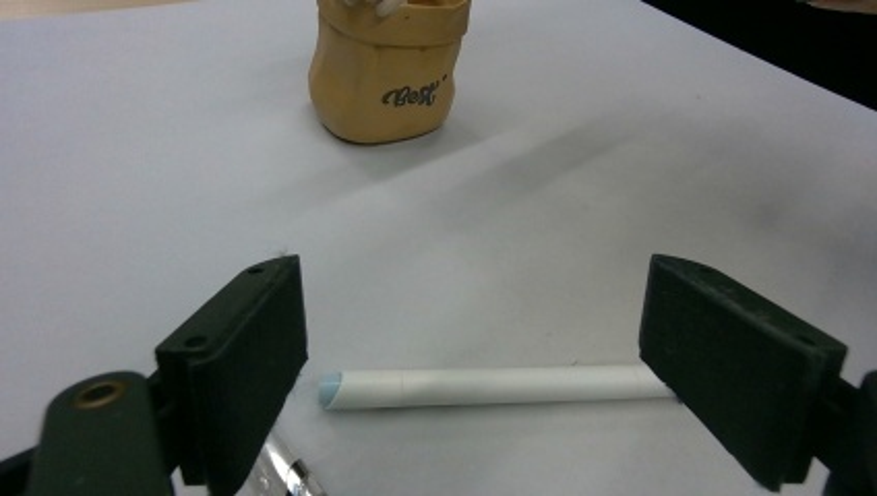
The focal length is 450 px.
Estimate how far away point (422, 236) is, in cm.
21.8
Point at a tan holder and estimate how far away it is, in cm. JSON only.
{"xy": [387, 77], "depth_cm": 22.5}
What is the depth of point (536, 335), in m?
0.19
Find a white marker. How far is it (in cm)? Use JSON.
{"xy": [487, 385], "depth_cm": 16.3}
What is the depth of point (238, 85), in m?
0.28
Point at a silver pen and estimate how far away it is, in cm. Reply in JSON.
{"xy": [282, 476], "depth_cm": 13.4}
